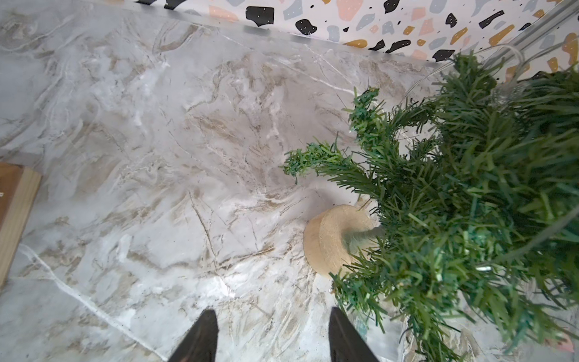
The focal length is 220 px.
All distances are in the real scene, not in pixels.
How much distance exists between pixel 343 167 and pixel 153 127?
0.873 feet

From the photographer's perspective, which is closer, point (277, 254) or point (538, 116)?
point (538, 116)

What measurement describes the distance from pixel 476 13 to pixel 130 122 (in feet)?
2.388

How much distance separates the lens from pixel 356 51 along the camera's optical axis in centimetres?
54.5

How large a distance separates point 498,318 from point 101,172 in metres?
0.376

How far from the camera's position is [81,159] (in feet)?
0.864

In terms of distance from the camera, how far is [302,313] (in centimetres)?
30.0

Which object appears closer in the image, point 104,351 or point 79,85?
point 104,351

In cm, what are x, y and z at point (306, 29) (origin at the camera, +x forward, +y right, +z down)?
(49.4, 3.3, -29.9)

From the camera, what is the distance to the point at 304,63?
0.455 metres

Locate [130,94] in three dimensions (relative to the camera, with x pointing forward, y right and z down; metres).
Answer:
(0.311, -0.227, -0.114)

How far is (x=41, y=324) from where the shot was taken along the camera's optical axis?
203 millimetres

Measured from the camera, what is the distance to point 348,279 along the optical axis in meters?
0.145

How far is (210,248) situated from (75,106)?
0.250 metres

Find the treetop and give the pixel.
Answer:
(492, 165)

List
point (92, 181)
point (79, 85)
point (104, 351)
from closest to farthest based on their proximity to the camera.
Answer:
1. point (104, 351)
2. point (92, 181)
3. point (79, 85)

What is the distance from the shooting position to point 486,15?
0.553 m

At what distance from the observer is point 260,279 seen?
0.967ft
